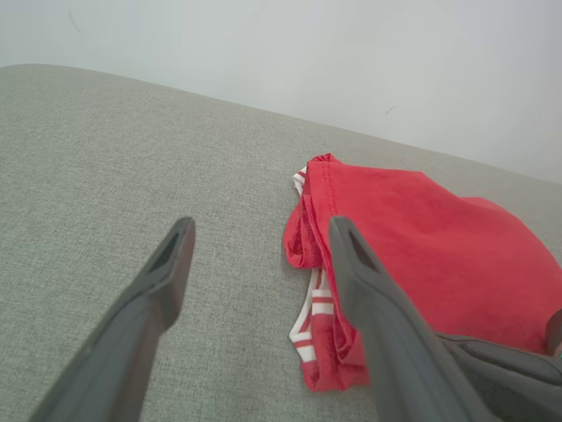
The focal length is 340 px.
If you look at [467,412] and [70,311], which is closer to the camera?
[467,412]

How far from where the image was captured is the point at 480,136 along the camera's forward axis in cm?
66.4

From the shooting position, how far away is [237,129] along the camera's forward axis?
0.38 metres

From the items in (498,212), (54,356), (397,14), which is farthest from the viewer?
(397,14)

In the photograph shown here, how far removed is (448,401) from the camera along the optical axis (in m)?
0.06

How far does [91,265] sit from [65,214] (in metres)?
0.05

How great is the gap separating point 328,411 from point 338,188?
0.513ft

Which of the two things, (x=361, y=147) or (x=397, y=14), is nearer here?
(x=361, y=147)

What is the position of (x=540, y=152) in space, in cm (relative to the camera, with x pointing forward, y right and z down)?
(68.1, 51.4, -11.7)

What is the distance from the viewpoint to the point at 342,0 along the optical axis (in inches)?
21.05

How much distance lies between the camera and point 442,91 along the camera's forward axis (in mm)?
617

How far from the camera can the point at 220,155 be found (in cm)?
32.3

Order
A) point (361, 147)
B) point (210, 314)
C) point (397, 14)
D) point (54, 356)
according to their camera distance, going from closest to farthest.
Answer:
point (54, 356), point (210, 314), point (361, 147), point (397, 14)

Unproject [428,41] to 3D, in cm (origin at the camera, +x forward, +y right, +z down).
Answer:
(56.8, 24.3, -28.3)

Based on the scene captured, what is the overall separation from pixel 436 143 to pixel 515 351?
0.59m

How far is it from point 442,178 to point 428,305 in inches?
9.81

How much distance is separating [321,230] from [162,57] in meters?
0.51

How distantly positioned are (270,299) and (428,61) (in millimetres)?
551

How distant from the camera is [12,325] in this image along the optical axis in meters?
0.17

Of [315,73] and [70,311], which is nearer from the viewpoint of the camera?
[70,311]

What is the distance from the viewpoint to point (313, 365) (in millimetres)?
188

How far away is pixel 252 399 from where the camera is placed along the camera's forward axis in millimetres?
176

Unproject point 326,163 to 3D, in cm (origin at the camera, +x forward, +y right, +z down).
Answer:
(28.6, 3.7, -4.0)
